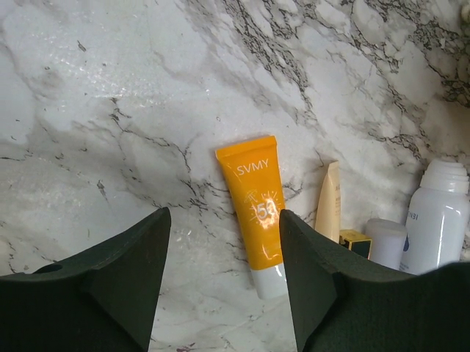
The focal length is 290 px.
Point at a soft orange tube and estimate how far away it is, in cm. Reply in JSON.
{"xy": [255, 212], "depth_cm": 19.8}
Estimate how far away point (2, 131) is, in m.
0.158
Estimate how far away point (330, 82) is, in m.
0.221
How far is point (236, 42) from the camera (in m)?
0.192
